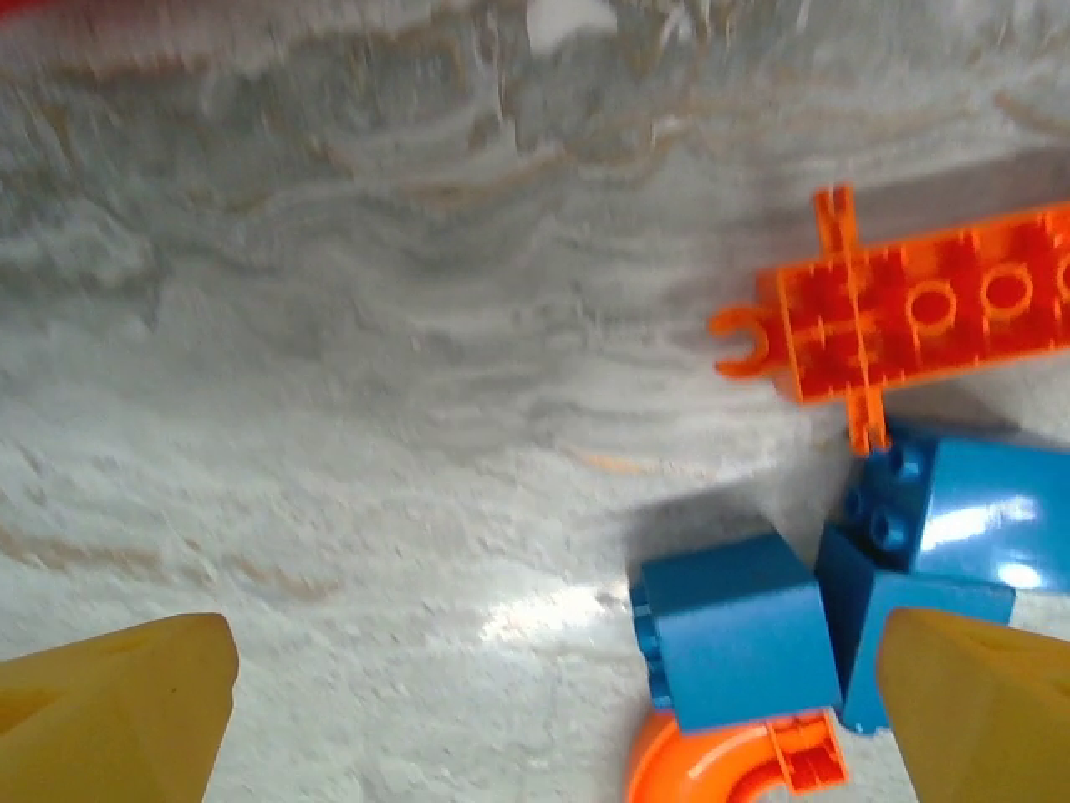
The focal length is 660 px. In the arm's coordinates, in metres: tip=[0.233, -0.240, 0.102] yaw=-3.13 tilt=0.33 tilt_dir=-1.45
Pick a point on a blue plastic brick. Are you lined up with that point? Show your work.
Blue plastic brick: at (729, 618)
Going straight down, the gripper lands at: (564, 493)
Gap right in the image ~ 0.038 m
Gap up in the image ~ -0.020 m
Image right, in the arm's axes = (cos(yaw), sin(yaw)) = (cos(-3.13), sin(-3.13)) = (-1.000, -0.012)
Image up, in the arm's axes = (-sin(yaw), cos(yaw)) = (0.012, -1.000)
Move = gap right * image right + gap up * image up = 0.038 * (-1.000, -0.012) + (-0.020) * (0.012, -1.000) = (-0.038, 0.020) m
New position = tip + move = (0.233, -0.240) + (-0.038, 0.020) = (0.195, -0.220) m
Length of the move = sqrt((-0.038)**2 + 0.020**2) = 0.043 m
Lined up (within 0.02 m)? 0.043 >= 0.02, so no
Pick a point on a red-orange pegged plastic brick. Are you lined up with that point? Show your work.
Red-orange pegged plastic brick: at (856, 322)
Going straight down, the gripper lands at: (564, 493)
Gap right in the image ~ 0.066 m
Gap up in the image ~ 0.045 m
Image right, in the arm's axes = (cos(yaw), sin(yaw)) = (cos(-3.13), sin(-3.13)) = (-1.000, -0.012)
Image up, in the arm's axes = (-sin(yaw), cos(yaw)) = (0.012, -1.000)
Move = gap right * image right + gap up * image up = 0.066 * (-1.000, -0.012) + 0.045 * (0.012, -1.000) = (-0.065, -0.046) m
New position = tip + move = (0.233, -0.240) + (-0.065, -0.046) = (0.168, -0.286) m
Length of the move = sqrt((-0.065)**2 + (-0.046)**2) = 0.080 m
Lined up (within 0.02 m)? 0.080 >= 0.02, so no
